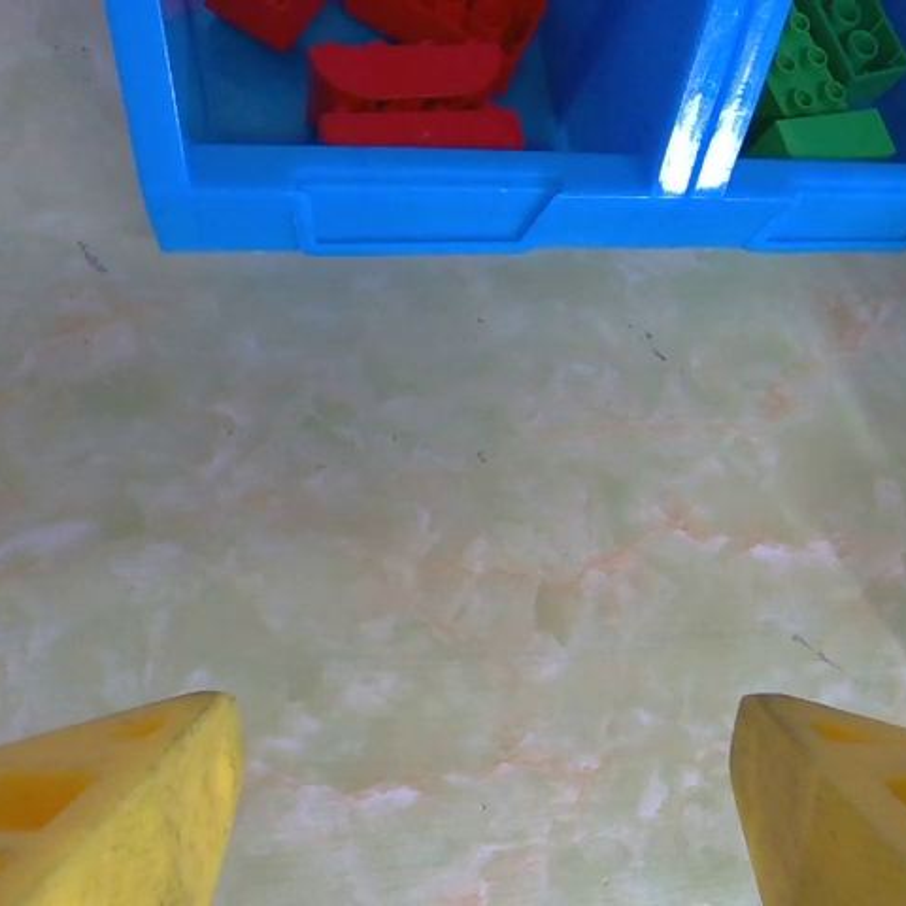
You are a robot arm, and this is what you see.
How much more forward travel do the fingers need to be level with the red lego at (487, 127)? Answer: Roughly 18.8cm.
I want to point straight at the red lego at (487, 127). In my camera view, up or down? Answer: Up.
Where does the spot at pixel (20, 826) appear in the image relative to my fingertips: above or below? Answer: Below.
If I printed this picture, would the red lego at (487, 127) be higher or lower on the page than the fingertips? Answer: Higher.
